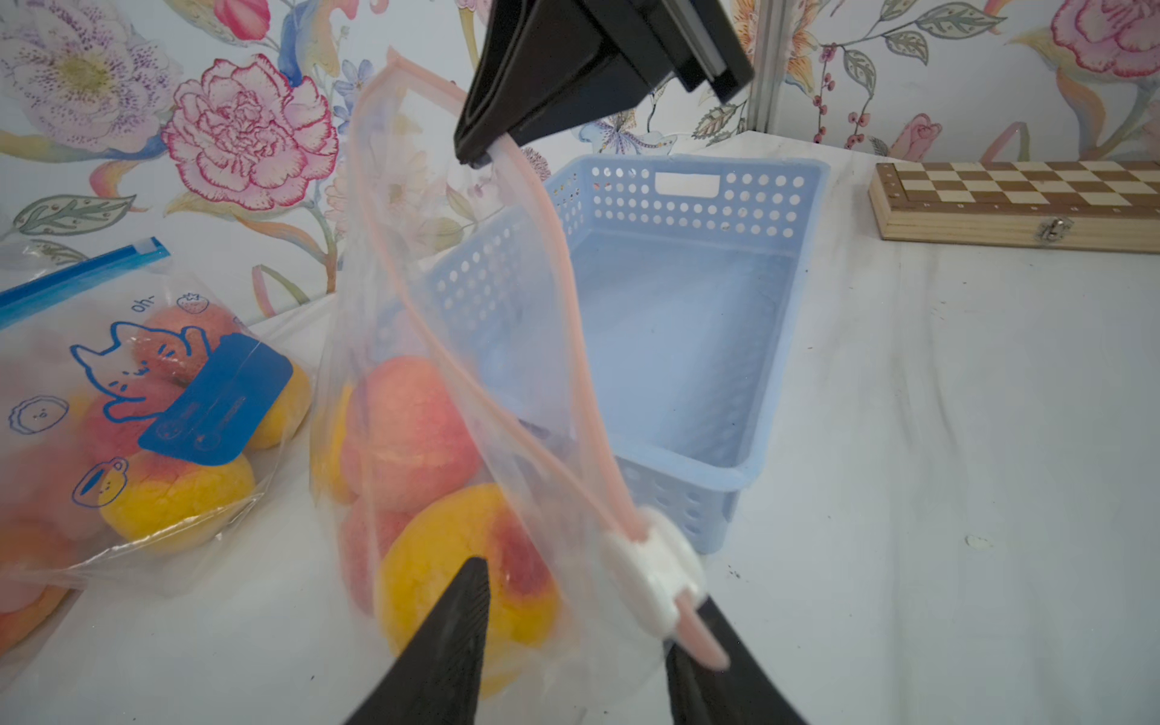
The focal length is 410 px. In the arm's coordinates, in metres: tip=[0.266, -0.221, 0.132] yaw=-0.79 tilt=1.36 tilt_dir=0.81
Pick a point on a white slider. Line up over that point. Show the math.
White slider: pixel (653, 577)
Going straight down, the gripper lands at: (612, 719)
Gap right in the picture ≈ 0.016 m
Gap up in the picture ≈ -0.011 m (measured parallel to the ground, though from here the point appears above the landing spot)
Picture right, in the arm's axes = (cos(yaw), sin(yaw)) = (cos(-0.79), sin(-0.79)) = (0.704, -0.710)
Picture up, in the arm's axes = (-sin(yaw), cos(yaw)) = (0.710, 0.704)
Move = gap right × picture right + gap up × picture up = 0.016 × (0.704, -0.710) + (-0.011) × (0.710, 0.704) = (0.003, -0.019) m
Goal = tip + move = (0.266, -0.221) + (0.003, -0.019) = (0.269, -0.240) m
Distance to move = √(0.003² + (-0.019)²) = 0.019 m
Already lined up (within 0.02 m)? 0.019 < 0.02, so yes
